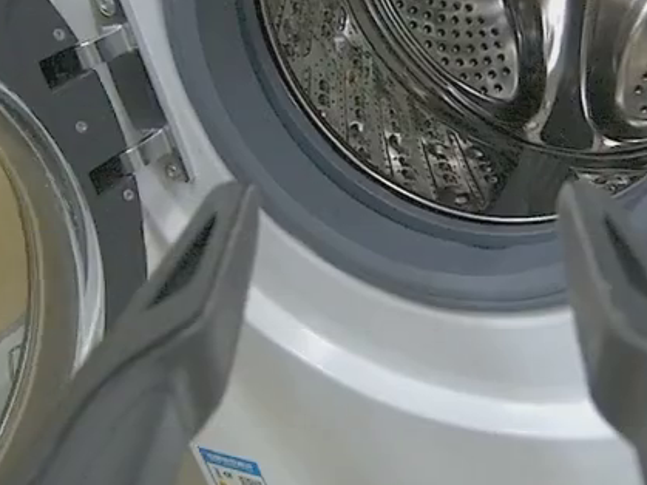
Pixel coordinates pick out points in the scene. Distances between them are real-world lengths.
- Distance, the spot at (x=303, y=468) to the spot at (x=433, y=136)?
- 329 mm
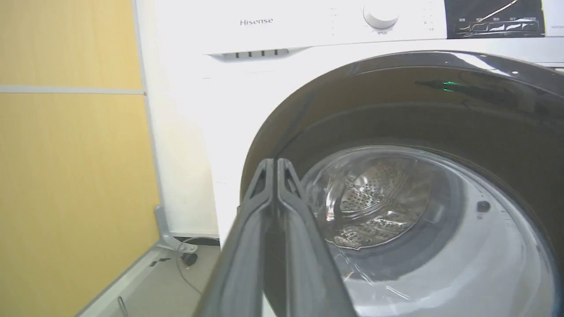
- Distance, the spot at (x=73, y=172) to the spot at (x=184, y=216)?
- 527 mm
